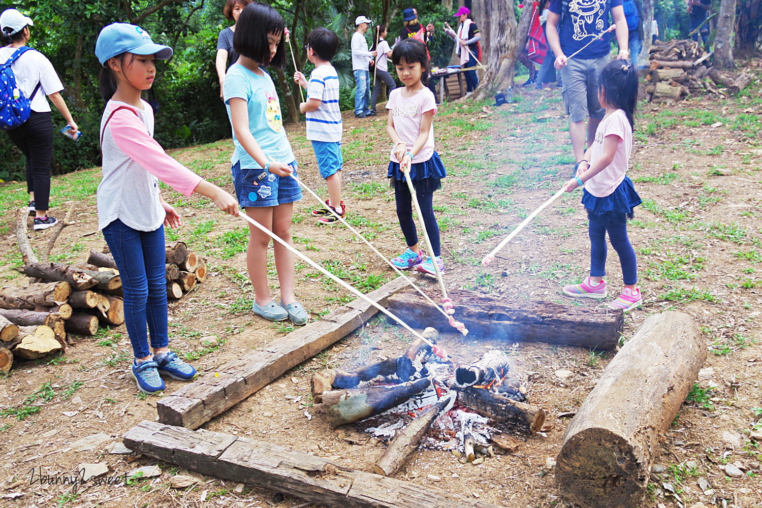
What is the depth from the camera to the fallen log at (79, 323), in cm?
395.5
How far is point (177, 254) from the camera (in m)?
4.602
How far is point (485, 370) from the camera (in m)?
2.967
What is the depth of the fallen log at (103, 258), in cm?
448.4
